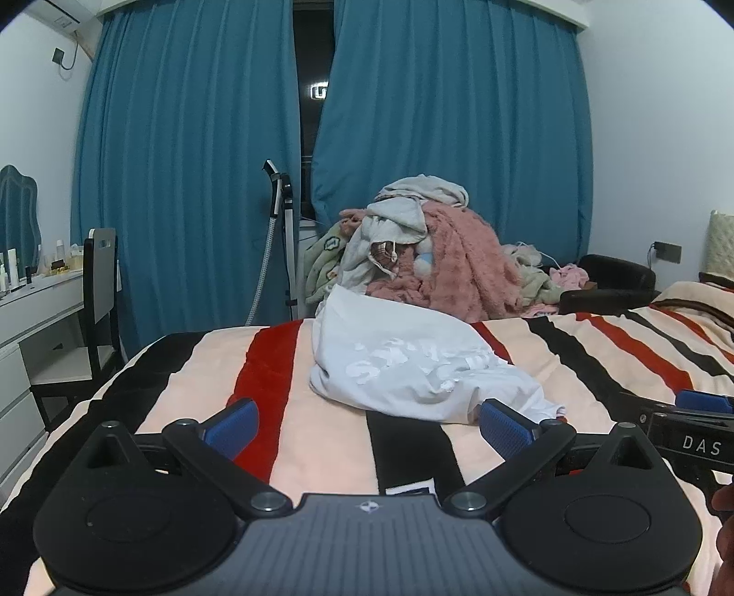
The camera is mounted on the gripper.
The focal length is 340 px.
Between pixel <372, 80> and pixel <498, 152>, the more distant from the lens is pixel <498, 152>.
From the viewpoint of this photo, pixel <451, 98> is 1.64 m away.
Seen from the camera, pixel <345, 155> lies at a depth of 1.65 m.
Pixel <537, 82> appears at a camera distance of 1.66 m.
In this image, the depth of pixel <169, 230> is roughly 1.58 m.
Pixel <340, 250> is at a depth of 1.52 m.
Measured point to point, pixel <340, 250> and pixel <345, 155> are 0.56 m apart.
